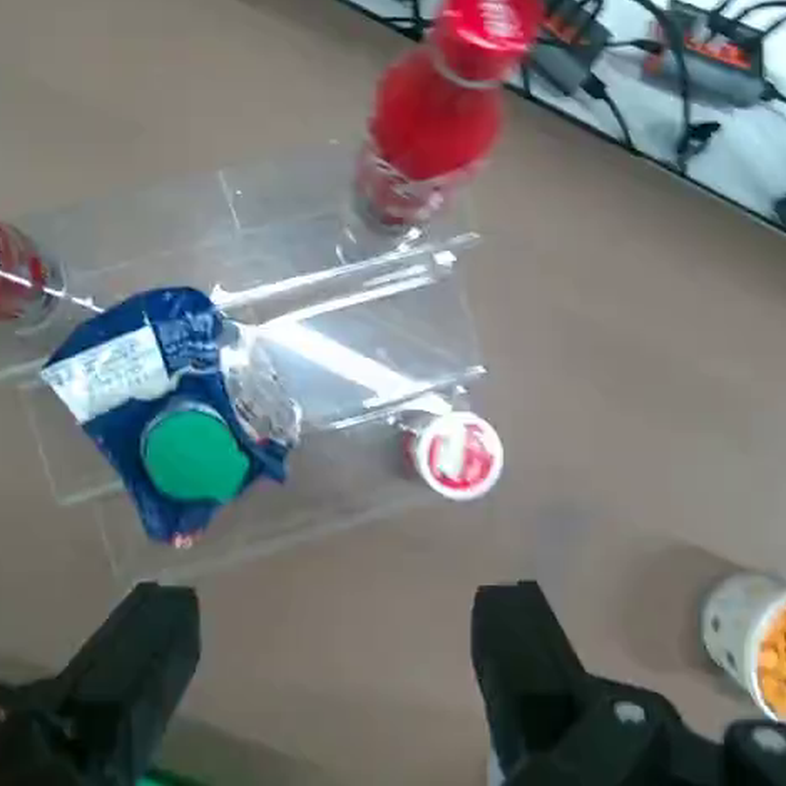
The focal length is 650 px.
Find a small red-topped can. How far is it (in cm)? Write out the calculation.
Pixel: (455, 450)
Opposite edges: (443, 415), (471, 499)
Size in the image = sqrt((471 - 443)^2 + (499 - 415)^2) = 89 px
Real size ≈ 5.7 cm
Depth = focal length * real size / size in the image = 650 * 5.7 / 89 = 41.6 cm
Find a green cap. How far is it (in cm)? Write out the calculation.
Pixel: (196, 460)
Opposite edges: (141, 450), (248, 458)
Size in the image = sqrt((248 - 141)^2 + (458 - 450)^2) = 107 px
Real size ≈ 3.6 cm
Depth = focal length * real size / size in the image = 650 * 3.6 / 107 = 21.9 cm
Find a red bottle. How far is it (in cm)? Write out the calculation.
Pixel: (433, 126)
Opposite edges: (383, 77), (500, 121)
Size in the image = sqrt((500 - 383)^2 + (121 - 77)^2) = 125 px
Real size ≈ 4.7 cm
Depth = focal length * real size / size in the image = 650 * 4.7 / 125 = 24.4 cm
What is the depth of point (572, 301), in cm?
54.0
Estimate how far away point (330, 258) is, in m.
0.367
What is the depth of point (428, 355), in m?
0.439
